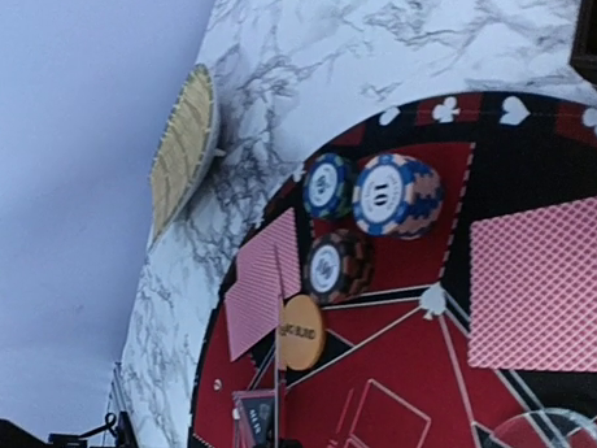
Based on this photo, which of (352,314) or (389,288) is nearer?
(389,288)

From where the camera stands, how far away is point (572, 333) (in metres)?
0.14

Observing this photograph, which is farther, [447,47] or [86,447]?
[86,447]

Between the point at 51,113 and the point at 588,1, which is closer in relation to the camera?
the point at 588,1

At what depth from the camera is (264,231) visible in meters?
0.35

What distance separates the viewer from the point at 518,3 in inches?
7.27

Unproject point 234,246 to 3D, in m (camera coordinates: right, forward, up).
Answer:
(-0.057, 0.398, -0.020)

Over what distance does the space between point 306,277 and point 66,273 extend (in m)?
0.53

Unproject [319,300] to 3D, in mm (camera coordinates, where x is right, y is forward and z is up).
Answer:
(12, 248, -43)

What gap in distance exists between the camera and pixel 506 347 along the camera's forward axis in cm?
16.4

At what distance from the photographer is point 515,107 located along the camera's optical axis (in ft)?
0.59

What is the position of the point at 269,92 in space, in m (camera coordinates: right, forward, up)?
(-0.026, 0.394, 0.118)

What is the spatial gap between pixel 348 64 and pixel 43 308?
611mm

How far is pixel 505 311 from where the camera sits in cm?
16.9

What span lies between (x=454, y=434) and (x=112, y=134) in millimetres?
608

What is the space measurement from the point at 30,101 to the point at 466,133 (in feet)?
1.94

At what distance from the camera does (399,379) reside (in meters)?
0.21

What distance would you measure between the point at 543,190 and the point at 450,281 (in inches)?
2.32

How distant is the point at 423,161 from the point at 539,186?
7.0 centimetres

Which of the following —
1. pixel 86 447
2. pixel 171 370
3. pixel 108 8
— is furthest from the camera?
pixel 108 8

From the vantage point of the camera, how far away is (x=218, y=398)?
0.36 m

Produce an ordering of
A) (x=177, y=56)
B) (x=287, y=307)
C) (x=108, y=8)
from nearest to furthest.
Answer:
1. (x=287, y=307)
2. (x=108, y=8)
3. (x=177, y=56)

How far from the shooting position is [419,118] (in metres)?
0.23
